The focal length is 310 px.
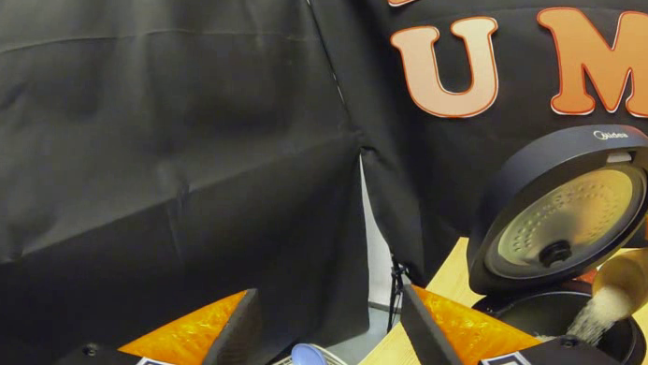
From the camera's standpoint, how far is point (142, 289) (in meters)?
0.47

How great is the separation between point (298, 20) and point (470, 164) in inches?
30.54

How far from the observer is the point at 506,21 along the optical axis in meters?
0.55

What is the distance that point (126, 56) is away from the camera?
44.5cm

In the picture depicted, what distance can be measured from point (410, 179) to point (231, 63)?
73.9 centimetres

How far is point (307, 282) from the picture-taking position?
950 millimetres

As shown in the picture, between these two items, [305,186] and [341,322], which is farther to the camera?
[341,322]

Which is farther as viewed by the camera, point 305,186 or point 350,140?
point 350,140

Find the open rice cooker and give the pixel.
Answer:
(565, 237)

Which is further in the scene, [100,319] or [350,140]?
[350,140]

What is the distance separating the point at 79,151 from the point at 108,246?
0.20 meters

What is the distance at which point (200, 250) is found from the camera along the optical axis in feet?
1.86

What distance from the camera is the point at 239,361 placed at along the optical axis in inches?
4.15

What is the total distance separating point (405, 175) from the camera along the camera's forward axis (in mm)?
1048

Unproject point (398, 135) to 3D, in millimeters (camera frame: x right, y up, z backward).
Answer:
(259, 183, -994)

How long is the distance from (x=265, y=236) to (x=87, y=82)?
564 millimetres

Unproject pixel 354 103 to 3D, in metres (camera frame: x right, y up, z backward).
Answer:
(0.108, 0.311, -0.999)

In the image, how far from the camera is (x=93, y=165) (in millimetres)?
404
